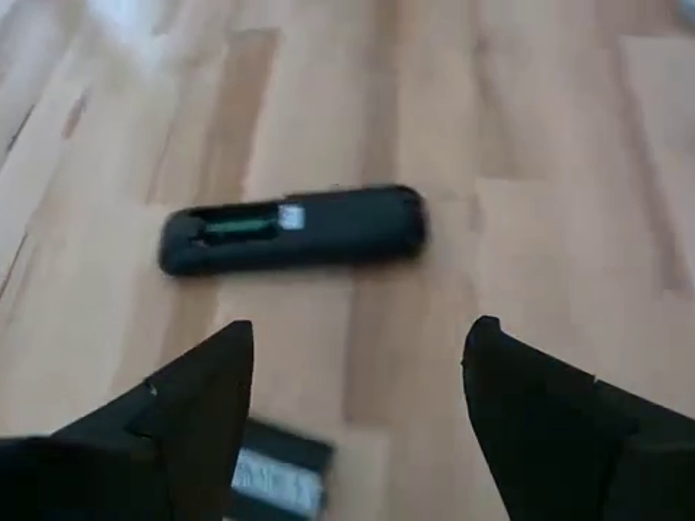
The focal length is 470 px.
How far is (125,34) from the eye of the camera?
0.368m

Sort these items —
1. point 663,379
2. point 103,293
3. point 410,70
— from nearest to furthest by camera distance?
point 663,379
point 103,293
point 410,70

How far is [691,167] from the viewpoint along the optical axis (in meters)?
0.256

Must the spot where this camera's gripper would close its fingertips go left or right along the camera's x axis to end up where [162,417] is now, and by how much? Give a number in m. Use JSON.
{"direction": "left", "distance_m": 0.026}

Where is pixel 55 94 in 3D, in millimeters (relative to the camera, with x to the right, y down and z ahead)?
(-222, -126, 337)

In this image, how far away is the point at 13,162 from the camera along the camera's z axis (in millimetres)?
305

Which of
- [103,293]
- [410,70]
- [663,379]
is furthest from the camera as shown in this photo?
[410,70]

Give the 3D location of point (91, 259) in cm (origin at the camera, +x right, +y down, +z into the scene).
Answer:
(-14.8, 0.0, 25.9)

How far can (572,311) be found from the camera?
0.222m

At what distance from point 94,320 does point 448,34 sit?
29.1cm

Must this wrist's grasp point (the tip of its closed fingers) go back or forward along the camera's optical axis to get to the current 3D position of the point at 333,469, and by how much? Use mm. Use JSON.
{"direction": "forward", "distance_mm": 85}

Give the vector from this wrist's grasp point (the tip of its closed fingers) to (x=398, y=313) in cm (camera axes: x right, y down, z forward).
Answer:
(2.2, 0.7, 11.8)

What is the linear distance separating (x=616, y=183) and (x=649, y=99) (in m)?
0.068

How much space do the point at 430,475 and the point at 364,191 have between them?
0.132 meters

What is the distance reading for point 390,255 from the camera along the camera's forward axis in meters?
0.234

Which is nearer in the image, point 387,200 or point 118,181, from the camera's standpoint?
point 387,200

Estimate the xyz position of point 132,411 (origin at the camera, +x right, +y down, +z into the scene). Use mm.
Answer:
(-29, 20, 61)

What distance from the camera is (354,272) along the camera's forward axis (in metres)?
0.241

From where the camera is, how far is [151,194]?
0.280m

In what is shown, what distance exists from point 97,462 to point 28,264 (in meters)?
0.276

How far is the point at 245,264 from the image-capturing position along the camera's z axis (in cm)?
23.4

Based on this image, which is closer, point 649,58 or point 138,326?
point 138,326

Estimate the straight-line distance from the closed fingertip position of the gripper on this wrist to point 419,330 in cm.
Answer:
11.8

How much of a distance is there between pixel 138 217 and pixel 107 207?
24 millimetres

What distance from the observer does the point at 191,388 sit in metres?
0.068

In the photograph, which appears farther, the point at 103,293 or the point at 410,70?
the point at 410,70

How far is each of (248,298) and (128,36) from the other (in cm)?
27.0
